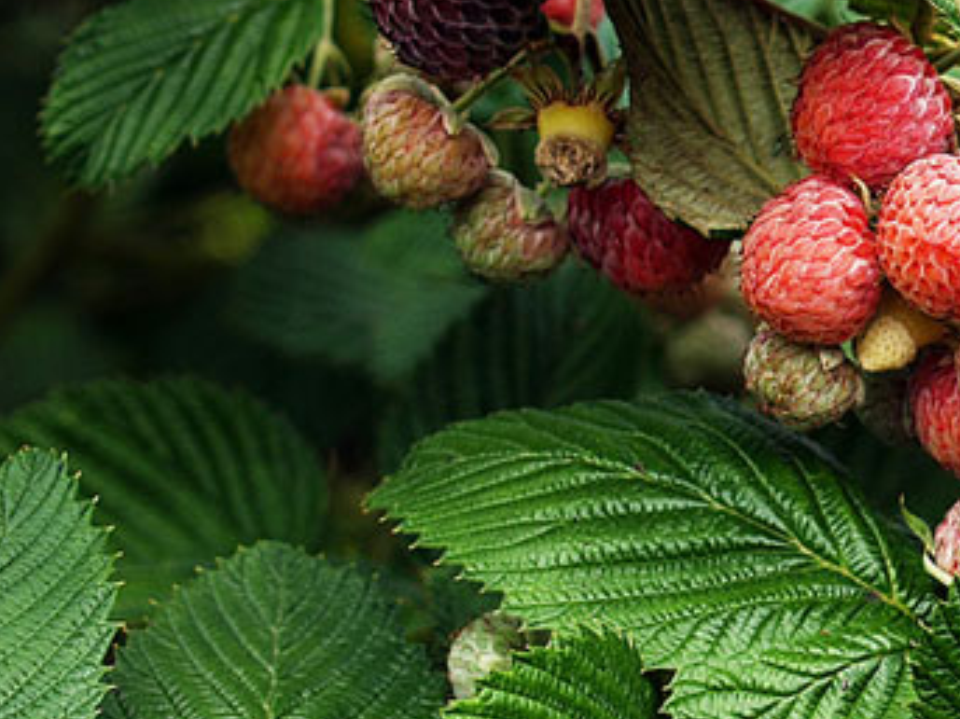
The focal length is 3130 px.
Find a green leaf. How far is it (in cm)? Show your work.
Pixel: (692, 569)
Edge pixels: (440, 435), (911, 698)
Size in pixels = sqrt((911 - 440)^2 + (698 - 435)^2) = 539 px
Physical size ≈ 3.9 cm
Depth = focal length * physical size / size in pixels = 3130 * 3.9 / 539 = 22.6 cm
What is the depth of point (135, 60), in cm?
25.5
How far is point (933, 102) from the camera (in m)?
0.225
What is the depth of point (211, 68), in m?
0.252
